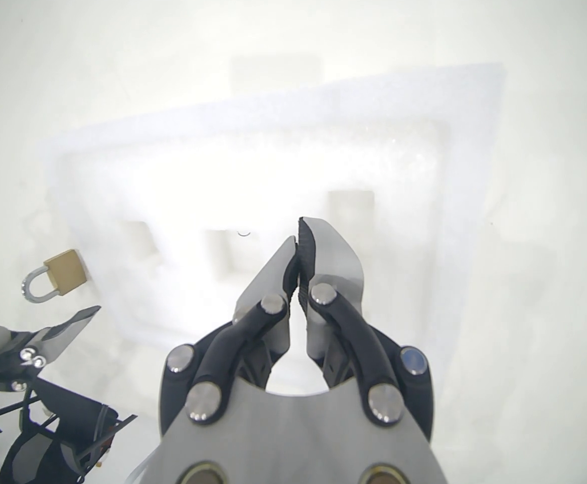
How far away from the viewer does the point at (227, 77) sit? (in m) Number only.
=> 0.174
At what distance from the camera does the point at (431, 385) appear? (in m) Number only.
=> 0.064
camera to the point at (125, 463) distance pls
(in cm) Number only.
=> 149.3
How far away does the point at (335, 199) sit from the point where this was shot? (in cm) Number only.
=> 16.7
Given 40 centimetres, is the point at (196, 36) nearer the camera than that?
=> Yes
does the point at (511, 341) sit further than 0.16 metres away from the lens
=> Yes
